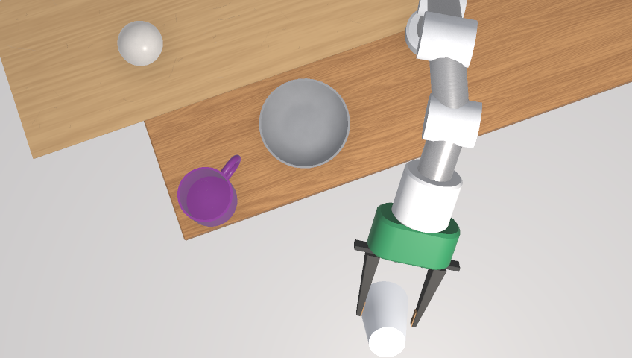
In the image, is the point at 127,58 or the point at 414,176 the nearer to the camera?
the point at 414,176

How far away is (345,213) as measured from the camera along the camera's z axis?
219.4 centimetres

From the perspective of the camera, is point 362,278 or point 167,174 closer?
point 362,278

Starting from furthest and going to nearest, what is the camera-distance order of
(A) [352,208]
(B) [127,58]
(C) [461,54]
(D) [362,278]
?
(A) [352,208]
(B) [127,58]
(D) [362,278]
(C) [461,54]

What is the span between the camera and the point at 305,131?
1.598m

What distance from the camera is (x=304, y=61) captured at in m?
1.612

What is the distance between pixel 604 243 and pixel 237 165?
0.952m

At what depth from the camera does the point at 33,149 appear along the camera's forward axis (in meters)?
1.597

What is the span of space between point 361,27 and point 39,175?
89.7 centimetres

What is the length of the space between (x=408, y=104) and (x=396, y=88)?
0.030 metres

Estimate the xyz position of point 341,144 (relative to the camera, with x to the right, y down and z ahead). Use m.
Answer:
(0.038, -0.051, 1.567)

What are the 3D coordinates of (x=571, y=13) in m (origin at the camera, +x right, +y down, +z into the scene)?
(0.388, -0.252, 1.623)

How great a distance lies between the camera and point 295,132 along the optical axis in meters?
1.598

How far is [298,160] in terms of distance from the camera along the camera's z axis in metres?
1.579

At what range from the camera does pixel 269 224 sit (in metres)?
2.191

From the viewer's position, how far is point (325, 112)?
5.250ft

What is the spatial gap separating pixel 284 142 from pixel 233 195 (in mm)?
128
